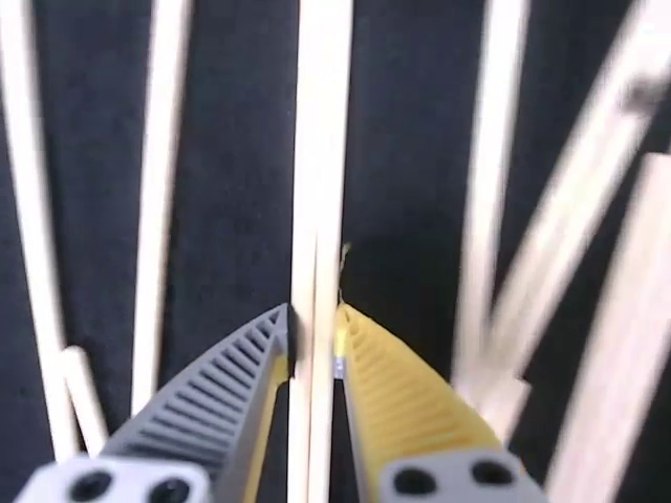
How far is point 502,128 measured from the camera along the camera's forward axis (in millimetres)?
125

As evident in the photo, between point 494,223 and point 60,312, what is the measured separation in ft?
0.462

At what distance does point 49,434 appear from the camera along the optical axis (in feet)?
0.576

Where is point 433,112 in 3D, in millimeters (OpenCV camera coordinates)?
(29, -35, 126)

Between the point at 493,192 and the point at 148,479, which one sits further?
the point at 493,192

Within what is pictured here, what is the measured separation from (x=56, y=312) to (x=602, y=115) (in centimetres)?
17.3

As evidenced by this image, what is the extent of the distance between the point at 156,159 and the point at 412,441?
10.5 cm

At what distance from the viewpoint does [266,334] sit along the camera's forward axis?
0.390 feet

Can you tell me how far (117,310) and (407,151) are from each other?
0.106m

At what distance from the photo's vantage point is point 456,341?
0.143 m

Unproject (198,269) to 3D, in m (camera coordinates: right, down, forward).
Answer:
(-0.040, 0.008, 0.150)

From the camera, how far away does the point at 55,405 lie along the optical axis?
171 mm

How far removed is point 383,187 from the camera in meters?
0.132

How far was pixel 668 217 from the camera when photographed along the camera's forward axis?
4.77 inches

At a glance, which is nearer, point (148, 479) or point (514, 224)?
point (148, 479)

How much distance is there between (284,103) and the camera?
133mm

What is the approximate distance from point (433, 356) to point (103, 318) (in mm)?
108

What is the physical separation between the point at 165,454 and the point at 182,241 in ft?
0.256

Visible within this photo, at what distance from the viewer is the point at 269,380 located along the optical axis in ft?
0.357

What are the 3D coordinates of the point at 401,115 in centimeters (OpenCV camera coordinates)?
(2.0, -3.4, 12.7)
